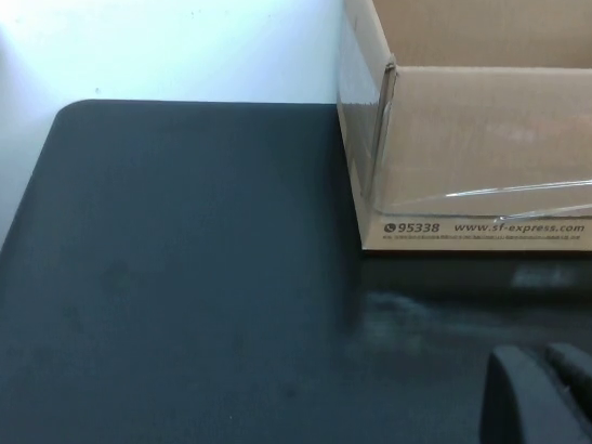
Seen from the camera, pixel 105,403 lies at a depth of 37.7 cm.
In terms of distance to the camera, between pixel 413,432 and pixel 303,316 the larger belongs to pixel 303,316.
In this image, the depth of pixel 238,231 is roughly 49.8 cm.
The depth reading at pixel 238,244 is 48.6 cm.
